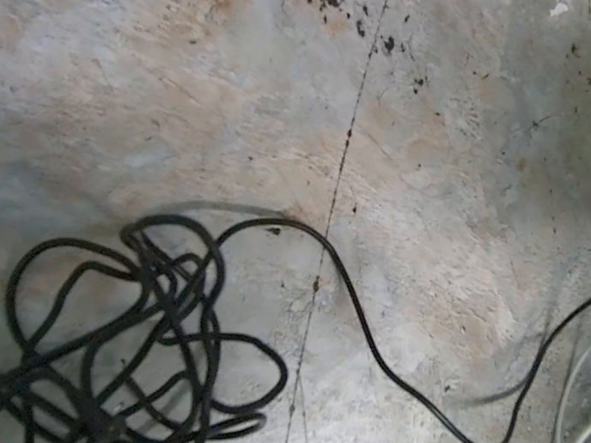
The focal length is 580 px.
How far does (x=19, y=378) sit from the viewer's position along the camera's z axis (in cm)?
14.6

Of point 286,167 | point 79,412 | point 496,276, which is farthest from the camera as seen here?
point 496,276

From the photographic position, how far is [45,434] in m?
0.147

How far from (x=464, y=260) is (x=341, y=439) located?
0.067 meters

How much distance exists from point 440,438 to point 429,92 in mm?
107

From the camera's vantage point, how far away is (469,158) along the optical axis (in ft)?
0.643

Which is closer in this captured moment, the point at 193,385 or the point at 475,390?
the point at 193,385

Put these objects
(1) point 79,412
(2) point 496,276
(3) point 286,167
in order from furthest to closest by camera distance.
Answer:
1. (2) point 496,276
2. (3) point 286,167
3. (1) point 79,412

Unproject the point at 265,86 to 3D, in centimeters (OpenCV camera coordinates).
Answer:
(-0.7, -3.6, 17.2)

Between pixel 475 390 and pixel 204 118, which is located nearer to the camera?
pixel 204 118

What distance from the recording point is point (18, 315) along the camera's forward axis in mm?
147

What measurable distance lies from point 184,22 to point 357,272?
82 millimetres

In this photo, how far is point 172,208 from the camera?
0.160 m

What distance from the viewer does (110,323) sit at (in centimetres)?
15.3

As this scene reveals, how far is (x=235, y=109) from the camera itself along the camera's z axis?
0.552 ft

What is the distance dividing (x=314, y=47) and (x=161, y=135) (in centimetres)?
5.2

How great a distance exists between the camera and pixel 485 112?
0.200 m

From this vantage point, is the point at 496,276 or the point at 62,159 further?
the point at 496,276

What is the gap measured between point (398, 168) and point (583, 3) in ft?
0.390

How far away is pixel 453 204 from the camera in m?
0.192

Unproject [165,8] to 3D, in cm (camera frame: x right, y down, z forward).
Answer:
(-3.3, -5.3, 16.4)

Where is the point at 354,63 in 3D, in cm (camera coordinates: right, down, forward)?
(2.0, -4.7, 18.3)
